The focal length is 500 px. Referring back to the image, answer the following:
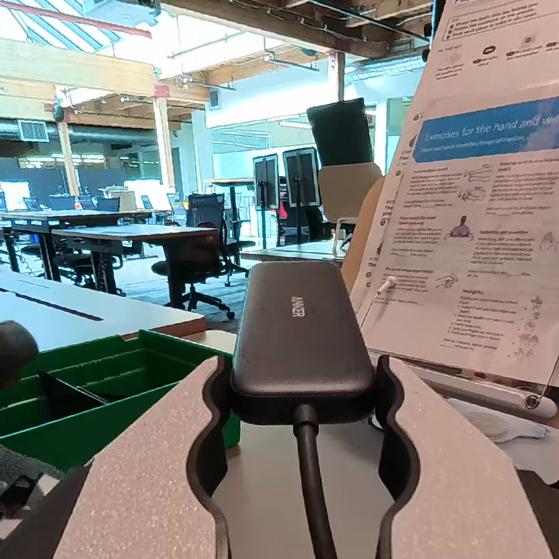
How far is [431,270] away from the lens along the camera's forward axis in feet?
1.738

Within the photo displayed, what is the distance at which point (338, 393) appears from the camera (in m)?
0.124

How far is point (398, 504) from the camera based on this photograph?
7.6 centimetres

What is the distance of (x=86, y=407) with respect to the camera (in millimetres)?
509

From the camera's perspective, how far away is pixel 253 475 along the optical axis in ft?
1.584

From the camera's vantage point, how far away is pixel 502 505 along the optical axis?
0.075 m

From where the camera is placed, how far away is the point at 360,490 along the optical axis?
0.446 m

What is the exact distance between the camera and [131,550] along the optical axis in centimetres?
6.9
